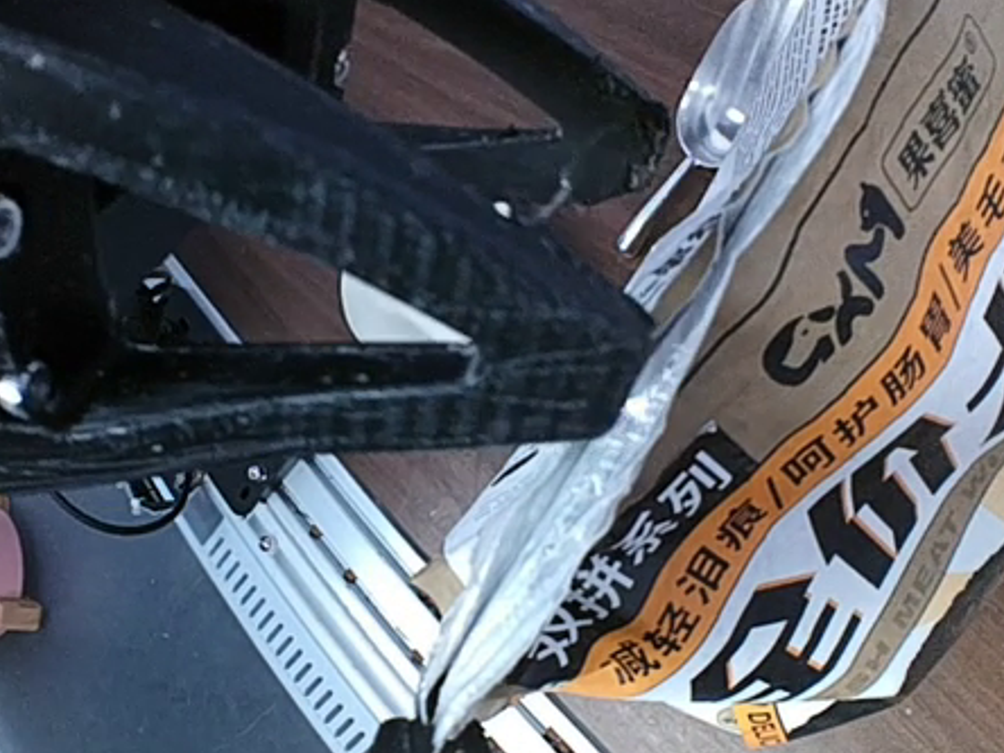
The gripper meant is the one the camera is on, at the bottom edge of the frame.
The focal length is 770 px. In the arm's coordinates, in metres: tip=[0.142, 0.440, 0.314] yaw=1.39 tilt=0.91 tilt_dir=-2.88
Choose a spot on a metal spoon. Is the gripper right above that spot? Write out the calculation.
Metal spoon: at (713, 107)
Where the gripper would land: (581, 702)
Offset right in the picture ≈ 0.037 m
Offset up in the picture ≈ 0.284 m
Picture right, in the arm's axes = (cos(yaw), sin(yaw)) = (cos(1.39), sin(1.39)) = (0.180, 0.984)
Picture up, in the arm's axes = (-sin(yaw), cos(yaw)) = (-0.984, 0.180)
Move = offset right × picture right + offset up × picture up = 0.037 × (0.180, 0.984) + 0.284 × (-0.984, 0.180) = (-0.273, 0.088) m
Target = tip + move = (0.142, 0.440) + (-0.273, 0.088) = (-0.131, 0.528) m
Distance to move = √((-0.273)² + 0.088²) = 0.287 m
Lined up (within 0.02 m)? 0.287 ≥ 0.02, so no
